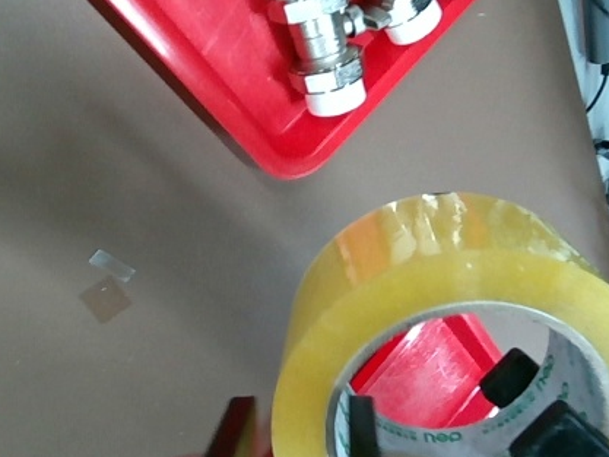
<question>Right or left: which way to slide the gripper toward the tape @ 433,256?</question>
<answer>right</answer>
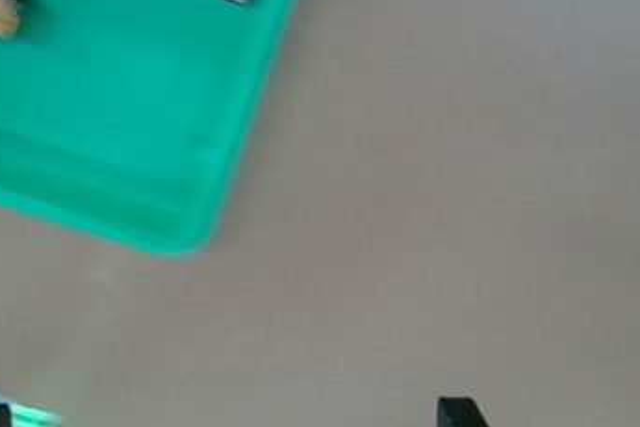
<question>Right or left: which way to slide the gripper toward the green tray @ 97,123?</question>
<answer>left</answer>
